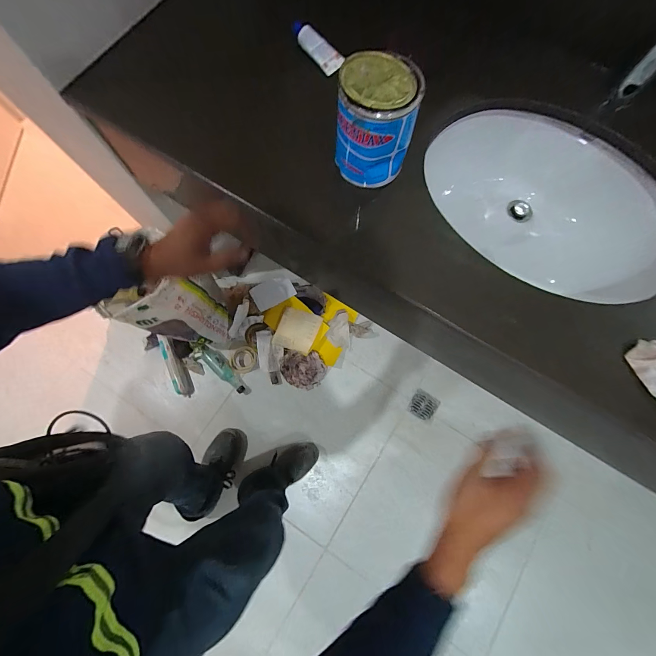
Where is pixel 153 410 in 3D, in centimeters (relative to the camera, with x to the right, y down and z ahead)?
(-67.9, 32.1, 119.3)

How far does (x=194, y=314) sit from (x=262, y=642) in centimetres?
104.7

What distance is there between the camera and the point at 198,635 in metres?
0.46

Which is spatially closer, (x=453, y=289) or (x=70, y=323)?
(x=453, y=289)

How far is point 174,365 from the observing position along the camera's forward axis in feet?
4.04

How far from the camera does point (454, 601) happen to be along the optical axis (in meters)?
0.31

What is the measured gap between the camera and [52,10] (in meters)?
0.51

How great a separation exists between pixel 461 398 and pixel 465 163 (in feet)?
2.75

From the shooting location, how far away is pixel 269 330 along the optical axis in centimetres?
123.7

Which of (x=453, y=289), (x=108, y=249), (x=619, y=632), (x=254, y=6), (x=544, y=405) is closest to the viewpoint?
(x=108, y=249)

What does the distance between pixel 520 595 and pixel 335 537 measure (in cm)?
103.2

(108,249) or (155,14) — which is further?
(155,14)

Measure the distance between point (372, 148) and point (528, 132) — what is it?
0.41m

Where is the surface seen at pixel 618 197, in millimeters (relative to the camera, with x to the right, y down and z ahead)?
(546, -245, 575)

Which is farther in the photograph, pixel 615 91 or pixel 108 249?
pixel 615 91

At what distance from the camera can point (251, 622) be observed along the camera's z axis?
1.00 metres

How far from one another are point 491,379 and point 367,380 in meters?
0.69

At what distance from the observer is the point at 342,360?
1.25 meters

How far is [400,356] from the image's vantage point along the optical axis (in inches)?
48.46

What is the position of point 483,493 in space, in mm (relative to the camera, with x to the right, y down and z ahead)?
(166, 177, 328)

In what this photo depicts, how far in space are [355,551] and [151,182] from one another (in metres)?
1.30

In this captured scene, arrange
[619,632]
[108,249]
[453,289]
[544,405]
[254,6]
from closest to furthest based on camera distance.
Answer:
1. [108,249]
2. [453,289]
3. [544,405]
4. [254,6]
5. [619,632]

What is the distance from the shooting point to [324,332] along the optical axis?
1.25 meters
